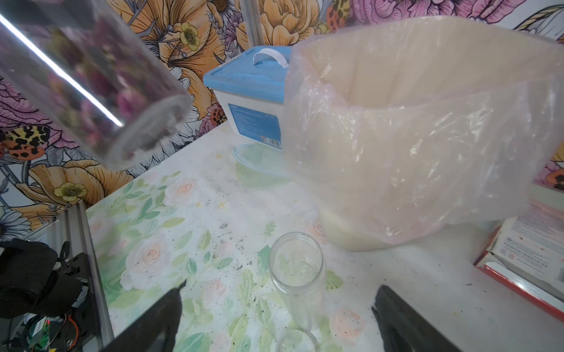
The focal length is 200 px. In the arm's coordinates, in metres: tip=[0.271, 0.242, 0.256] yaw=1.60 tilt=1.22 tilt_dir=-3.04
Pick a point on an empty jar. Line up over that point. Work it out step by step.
Empty jar: at (296, 268)
Going straight down, the gripper lands: below the image
Gap right in the image ≈ 0.003 m
Gap up in the image ≈ 0.041 m
Image right, in the arm's axes = (cos(yaw), sin(yaw)) = (cos(1.60), sin(1.60)) = (-0.029, 1.000)
Image up, in the arm's axes = (-sin(yaw), cos(yaw)) = (-1.000, -0.029)
Move = gap right × image right + gap up × image up = 0.003 × (-0.029, 1.000) + 0.041 × (-1.000, -0.029) = (-0.041, 0.002) m
New position = tip + move = (0.271, 0.242) + (-0.041, 0.002) = (0.230, 0.244) m
Length of the move = √((-0.041)² + 0.002²) = 0.041 m
Lined up before moving (within 0.02 m)? 0.041 ≥ 0.02, so no
